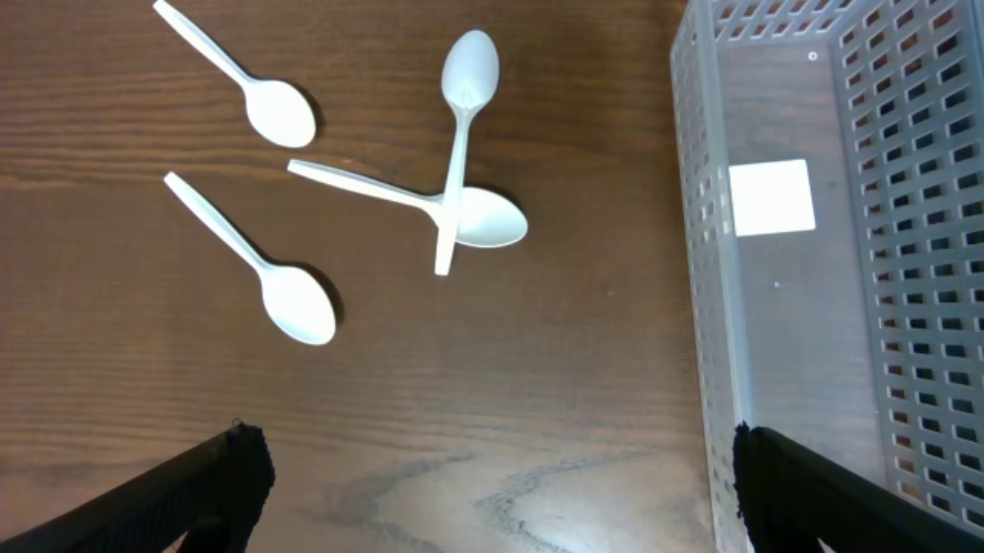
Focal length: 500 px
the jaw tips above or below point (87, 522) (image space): above
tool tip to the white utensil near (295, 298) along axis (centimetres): 20.9
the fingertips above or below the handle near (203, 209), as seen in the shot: below
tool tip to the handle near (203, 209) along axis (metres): 0.251
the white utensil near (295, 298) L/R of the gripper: left
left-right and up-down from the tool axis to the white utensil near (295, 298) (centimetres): left 12.8; down 8.1
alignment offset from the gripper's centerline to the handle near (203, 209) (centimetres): left 19.8; down 3.5
